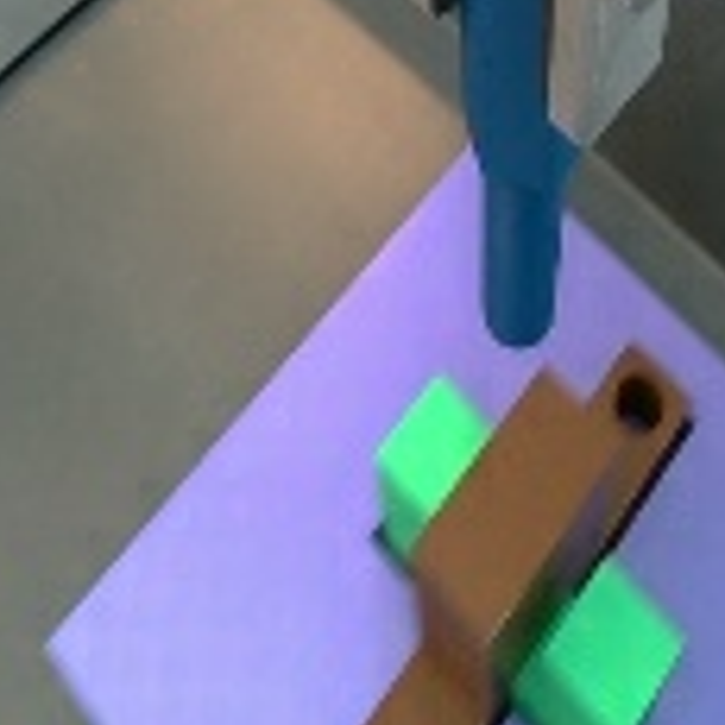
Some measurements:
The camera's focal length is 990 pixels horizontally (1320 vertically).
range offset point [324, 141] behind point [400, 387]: 11.1 cm
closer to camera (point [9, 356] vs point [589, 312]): point [589, 312]
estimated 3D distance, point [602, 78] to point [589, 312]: 26.9 cm
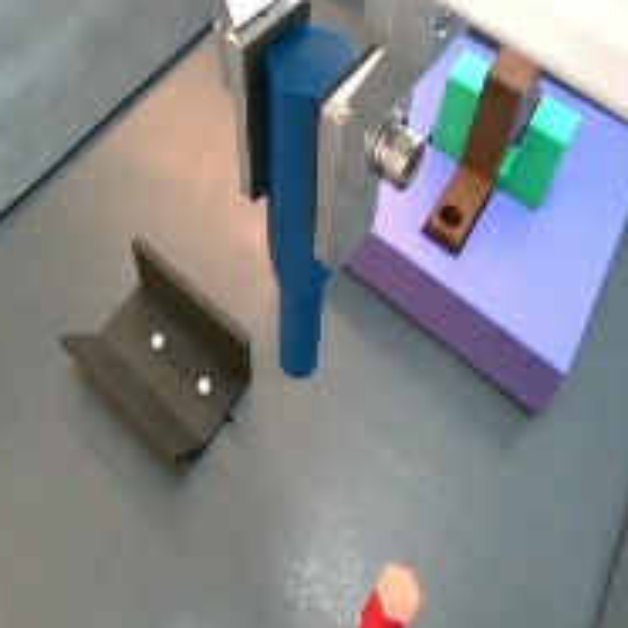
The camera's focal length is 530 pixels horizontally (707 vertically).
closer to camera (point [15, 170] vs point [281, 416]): point [281, 416]
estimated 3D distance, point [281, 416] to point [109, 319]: 15.8 cm
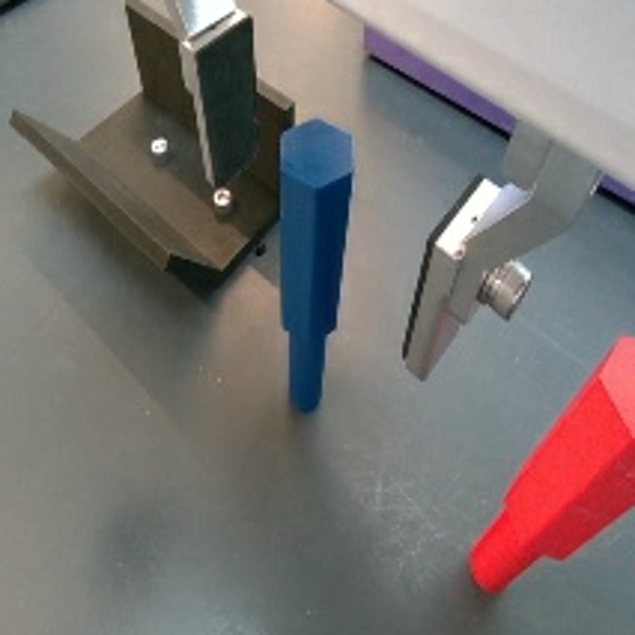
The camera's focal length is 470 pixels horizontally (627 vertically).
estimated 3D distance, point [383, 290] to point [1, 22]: 32.5 cm
